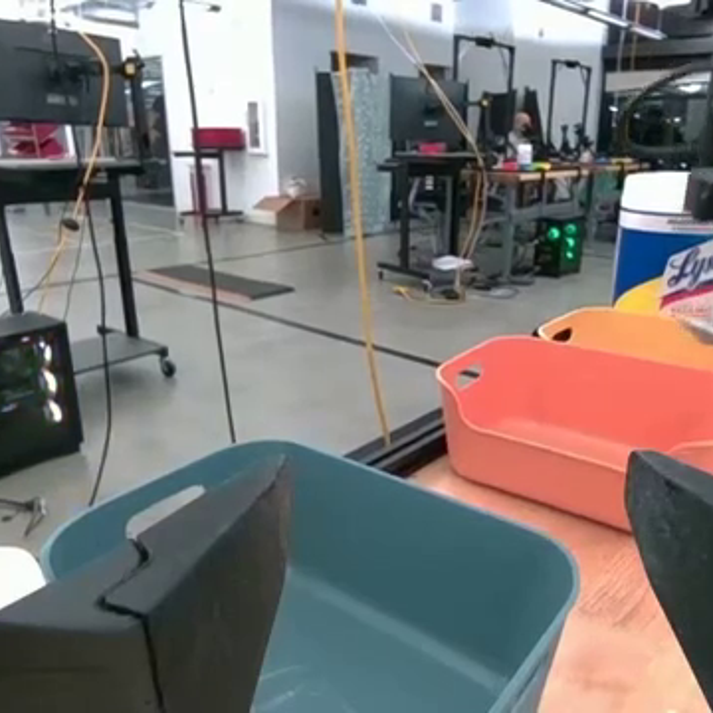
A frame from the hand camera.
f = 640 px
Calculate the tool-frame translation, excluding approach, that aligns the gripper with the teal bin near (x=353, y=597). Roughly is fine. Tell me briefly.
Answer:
Move 3 centimeters to the left and 18 centimeters down.
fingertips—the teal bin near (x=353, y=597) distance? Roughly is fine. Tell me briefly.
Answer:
The teal bin near (x=353, y=597) is 26 centimeters away.
